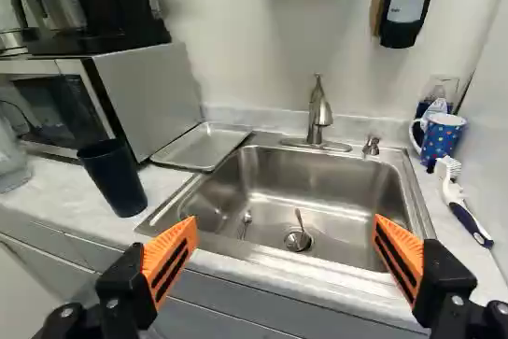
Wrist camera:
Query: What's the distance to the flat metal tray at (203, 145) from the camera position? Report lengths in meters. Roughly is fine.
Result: approx. 0.82 meters
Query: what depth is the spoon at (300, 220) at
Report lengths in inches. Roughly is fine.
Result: approx. 31 inches
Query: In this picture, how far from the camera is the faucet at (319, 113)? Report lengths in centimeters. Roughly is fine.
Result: approx. 56 centimeters
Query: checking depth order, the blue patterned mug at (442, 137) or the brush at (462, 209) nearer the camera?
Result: the brush
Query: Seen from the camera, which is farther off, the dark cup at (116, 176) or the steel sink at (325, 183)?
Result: the steel sink
